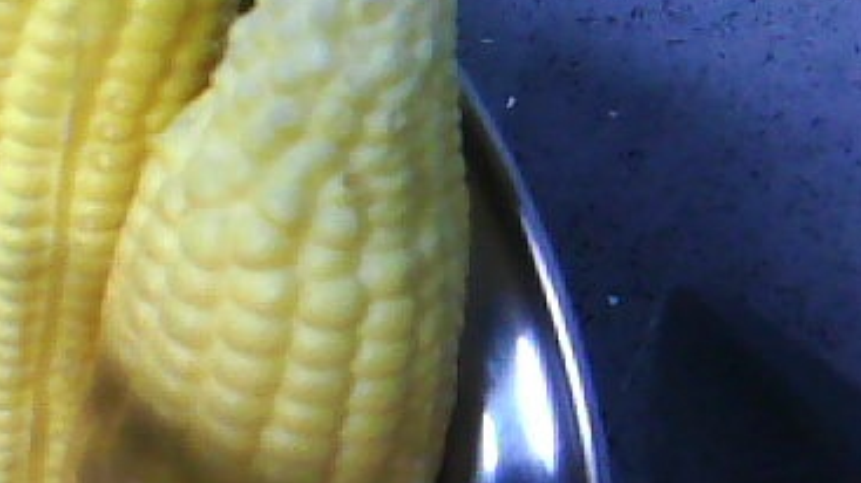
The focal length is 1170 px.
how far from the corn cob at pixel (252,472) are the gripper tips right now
I'd put it at 1.6 centimeters.

